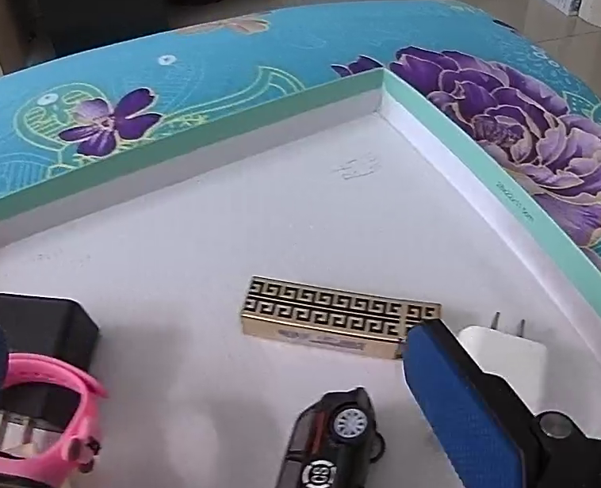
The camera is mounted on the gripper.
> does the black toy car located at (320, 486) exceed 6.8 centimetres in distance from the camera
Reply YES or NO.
YES
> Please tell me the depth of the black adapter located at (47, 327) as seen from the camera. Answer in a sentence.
The camera is separated from the black adapter located at (47, 327) by 16.8 centimetres.
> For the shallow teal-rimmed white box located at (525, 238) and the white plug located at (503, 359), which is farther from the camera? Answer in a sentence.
Between the white plug located at (503, 359) and the shallow teal-rimmed white box located at (525, 238), the one that lies farther from the camera is the shallow teal-rimmed white box.
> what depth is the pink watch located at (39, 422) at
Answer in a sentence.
Seen from the camera, the pink watch located at (39, 422) lies at a depth of 15.5 centimetres.
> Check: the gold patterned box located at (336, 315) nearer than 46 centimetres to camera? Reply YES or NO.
YES
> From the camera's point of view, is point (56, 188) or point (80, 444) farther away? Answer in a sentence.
Between point (80, 444) and point (56, 188), the more distant from the lens is point (56, 188).
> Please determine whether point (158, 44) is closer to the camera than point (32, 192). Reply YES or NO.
NO
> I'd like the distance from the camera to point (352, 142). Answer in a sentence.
In camera coordinates, point (352, 142) has a depth of 27.6 centimetres.
